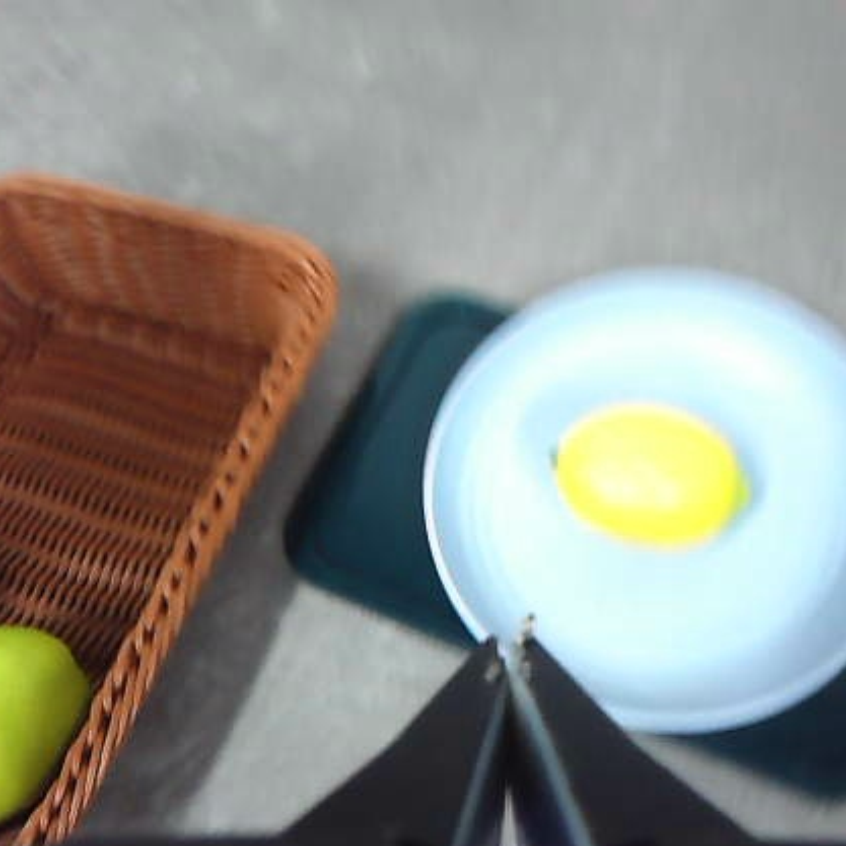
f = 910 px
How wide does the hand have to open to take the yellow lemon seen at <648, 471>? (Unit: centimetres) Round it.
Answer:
7 centimetres
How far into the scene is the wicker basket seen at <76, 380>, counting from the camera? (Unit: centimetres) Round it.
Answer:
44 centimetres
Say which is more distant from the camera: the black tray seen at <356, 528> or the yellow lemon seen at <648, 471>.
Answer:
the black tray
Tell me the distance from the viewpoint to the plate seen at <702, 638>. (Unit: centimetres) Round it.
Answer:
37 centimetres
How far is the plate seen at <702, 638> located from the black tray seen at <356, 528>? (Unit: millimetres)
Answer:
156 millimetres
